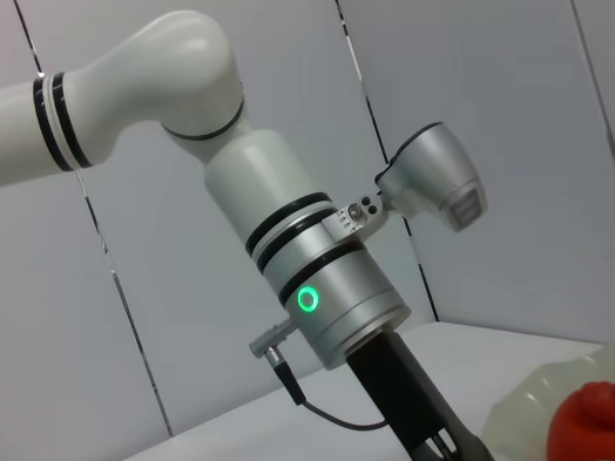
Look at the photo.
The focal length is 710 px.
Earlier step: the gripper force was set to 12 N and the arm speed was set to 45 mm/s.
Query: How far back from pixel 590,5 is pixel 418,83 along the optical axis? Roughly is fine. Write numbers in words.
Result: eleven inches
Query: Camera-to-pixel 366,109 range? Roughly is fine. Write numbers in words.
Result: thirty-nine inches
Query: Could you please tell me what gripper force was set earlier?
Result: The gripper force was set to 12 N.
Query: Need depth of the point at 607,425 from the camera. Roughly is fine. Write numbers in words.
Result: eighteen inches
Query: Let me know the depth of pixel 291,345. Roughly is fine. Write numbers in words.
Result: thirty-eight inches
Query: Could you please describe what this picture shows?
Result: A white and silver robot arm with black bands and a glowing green ring light reaches down in front of pale grey panels, with a pale dish holding a red object at the lower right.
